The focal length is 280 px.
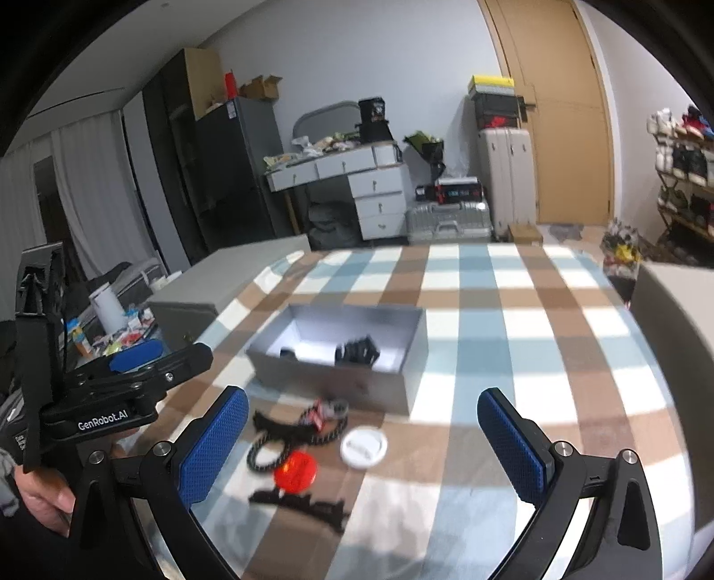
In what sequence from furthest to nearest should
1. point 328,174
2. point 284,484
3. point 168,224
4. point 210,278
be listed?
point 168,224, point 328,174, point 210,278, point 284,484

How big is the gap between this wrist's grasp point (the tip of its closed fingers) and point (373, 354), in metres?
0.16

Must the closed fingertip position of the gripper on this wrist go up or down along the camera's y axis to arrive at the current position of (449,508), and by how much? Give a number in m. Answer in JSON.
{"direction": "down", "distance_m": 0.113}

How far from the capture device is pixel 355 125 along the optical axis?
1.50m

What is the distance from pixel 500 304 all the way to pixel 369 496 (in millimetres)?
307

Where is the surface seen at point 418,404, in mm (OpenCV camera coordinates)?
(53, 94, 256)

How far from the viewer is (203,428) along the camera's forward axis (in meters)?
0.07

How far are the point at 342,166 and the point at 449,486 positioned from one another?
175.5cm

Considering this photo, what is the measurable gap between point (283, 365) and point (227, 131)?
83.78 inches

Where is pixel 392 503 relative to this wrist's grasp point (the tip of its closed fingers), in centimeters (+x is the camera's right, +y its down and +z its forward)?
(2.1, 11.4, 4.6)

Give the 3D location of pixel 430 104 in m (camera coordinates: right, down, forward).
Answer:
(0.483, -1.490, 1.555)

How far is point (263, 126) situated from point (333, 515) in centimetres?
240.8

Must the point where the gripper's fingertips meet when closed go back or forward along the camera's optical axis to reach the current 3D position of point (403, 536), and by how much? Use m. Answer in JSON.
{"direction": "forward", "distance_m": 0.019}

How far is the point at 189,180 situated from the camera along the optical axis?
197.2 cm

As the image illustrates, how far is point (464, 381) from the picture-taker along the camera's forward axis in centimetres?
26.7

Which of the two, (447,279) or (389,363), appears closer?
(389,363)

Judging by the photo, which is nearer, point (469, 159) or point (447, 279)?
point (447, 279)

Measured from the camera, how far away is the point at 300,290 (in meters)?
0.54

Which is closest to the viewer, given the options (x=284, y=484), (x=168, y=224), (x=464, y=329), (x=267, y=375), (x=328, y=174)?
(x=284, y=484)

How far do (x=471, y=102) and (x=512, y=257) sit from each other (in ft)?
5.81

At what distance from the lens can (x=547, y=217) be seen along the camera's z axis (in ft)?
5.77

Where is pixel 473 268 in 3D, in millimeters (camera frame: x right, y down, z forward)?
(198, -73, 468)

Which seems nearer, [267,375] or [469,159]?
[267,375]

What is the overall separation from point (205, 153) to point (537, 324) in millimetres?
2449

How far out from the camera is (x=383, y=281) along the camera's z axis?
49.7 cm

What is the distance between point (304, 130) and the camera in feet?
6.05

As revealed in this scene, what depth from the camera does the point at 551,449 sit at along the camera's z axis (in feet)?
0.20
